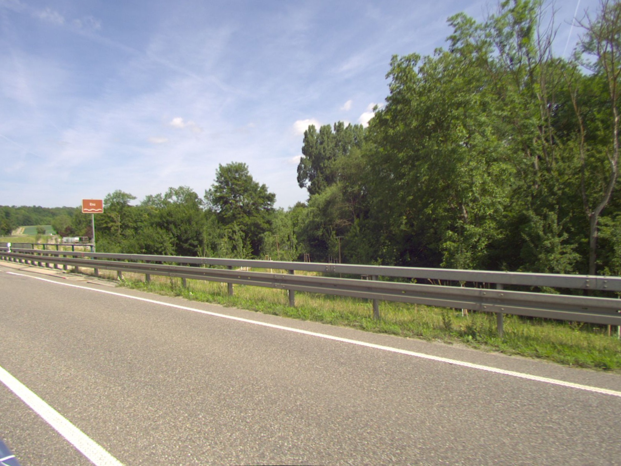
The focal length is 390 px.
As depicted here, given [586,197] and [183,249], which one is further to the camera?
[183,249]

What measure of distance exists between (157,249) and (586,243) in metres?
41.5

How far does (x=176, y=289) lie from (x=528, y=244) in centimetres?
2348

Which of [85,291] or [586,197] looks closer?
[85,291]

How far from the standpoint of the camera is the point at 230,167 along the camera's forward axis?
2502 inches

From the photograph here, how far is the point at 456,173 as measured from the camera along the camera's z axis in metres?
22.1

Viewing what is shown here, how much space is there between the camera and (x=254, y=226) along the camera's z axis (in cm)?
6230

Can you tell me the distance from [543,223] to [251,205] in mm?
47110

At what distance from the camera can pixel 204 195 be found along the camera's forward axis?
6415 cm

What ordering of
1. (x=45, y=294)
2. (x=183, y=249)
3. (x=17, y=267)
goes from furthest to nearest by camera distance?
(x=183, y=249) → (x=17, y=267) → (x=45, y=294)

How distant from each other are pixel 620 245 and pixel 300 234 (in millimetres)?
46421

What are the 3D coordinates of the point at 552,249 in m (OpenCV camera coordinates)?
(13.00, 0.85, 21.91)

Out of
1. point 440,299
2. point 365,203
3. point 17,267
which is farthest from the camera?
point 365,203

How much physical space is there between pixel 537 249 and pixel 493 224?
729cm

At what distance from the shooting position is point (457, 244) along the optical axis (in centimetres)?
2852

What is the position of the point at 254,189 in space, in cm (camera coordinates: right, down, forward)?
(-963, -715, 6510)

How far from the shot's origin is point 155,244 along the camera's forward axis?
4540 centimetres

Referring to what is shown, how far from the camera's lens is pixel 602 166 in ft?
69.6

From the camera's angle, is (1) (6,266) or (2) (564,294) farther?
(1) (6,266)

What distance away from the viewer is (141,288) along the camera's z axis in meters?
11.1

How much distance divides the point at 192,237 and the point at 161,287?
131 ft

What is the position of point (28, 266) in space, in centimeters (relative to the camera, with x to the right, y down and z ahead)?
(-1570, 178, 2044)

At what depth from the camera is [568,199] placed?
22.0 meters
